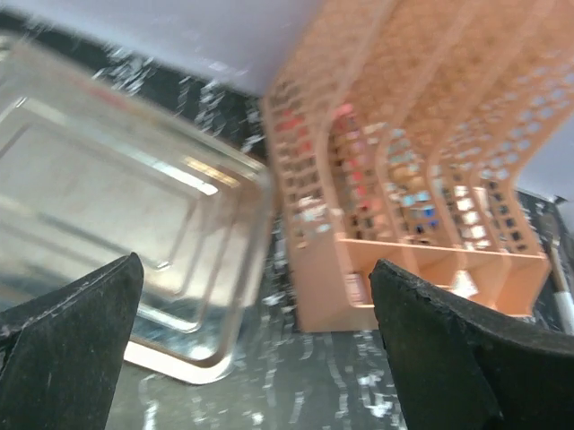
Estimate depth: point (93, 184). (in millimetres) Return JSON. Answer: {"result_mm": 354}
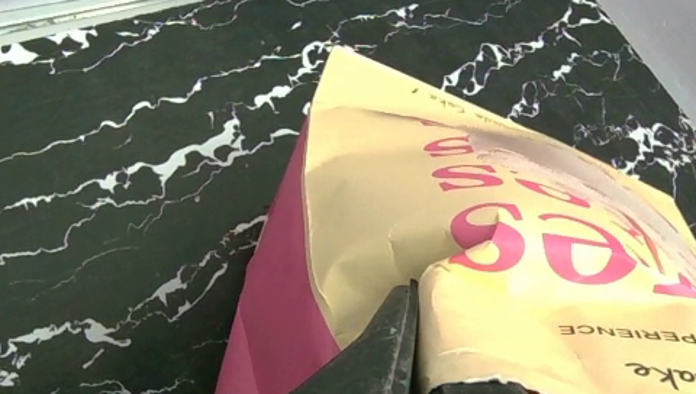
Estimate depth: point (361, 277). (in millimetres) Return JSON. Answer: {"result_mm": 160}
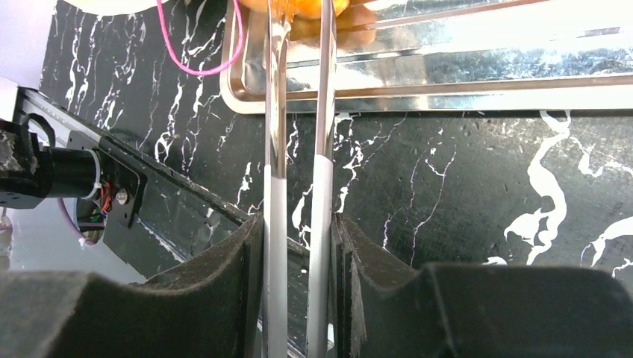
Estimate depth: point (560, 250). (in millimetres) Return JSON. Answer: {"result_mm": 175}
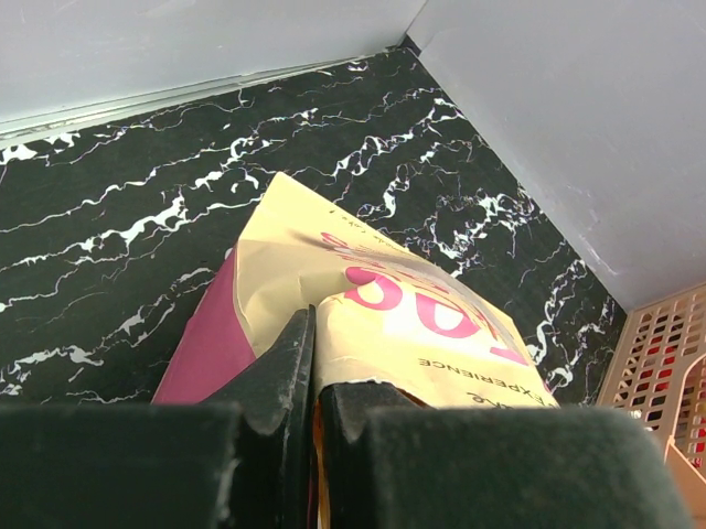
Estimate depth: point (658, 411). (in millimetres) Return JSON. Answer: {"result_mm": 456}
